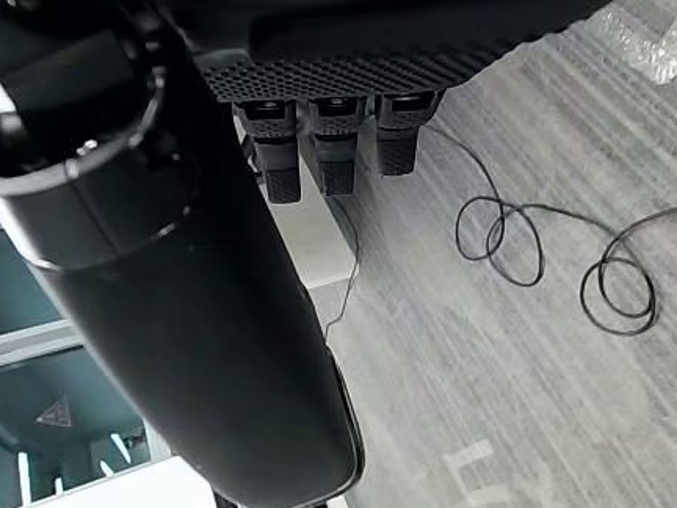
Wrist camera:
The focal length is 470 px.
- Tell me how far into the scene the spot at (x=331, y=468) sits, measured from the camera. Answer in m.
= 0.089
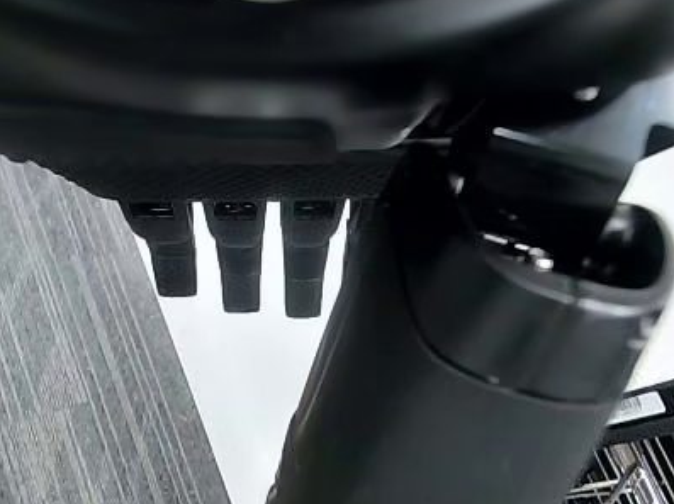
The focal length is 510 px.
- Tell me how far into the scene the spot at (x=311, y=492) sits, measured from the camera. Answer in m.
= 0.077
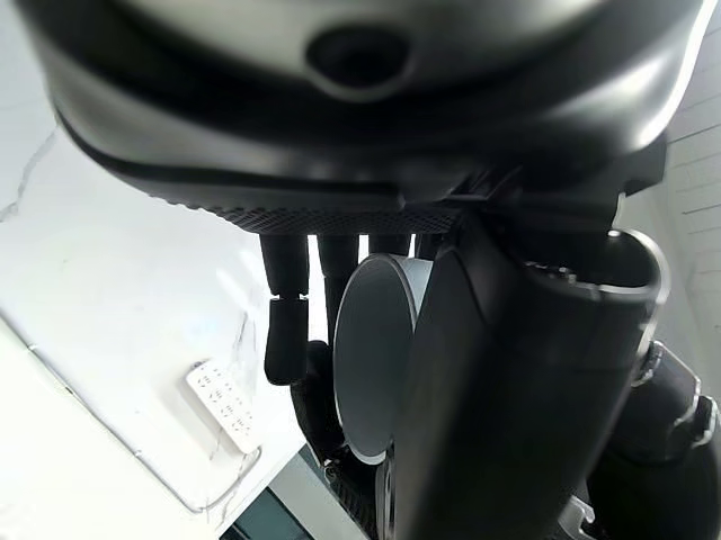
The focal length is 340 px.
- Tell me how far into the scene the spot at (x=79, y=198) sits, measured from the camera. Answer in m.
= 0.634
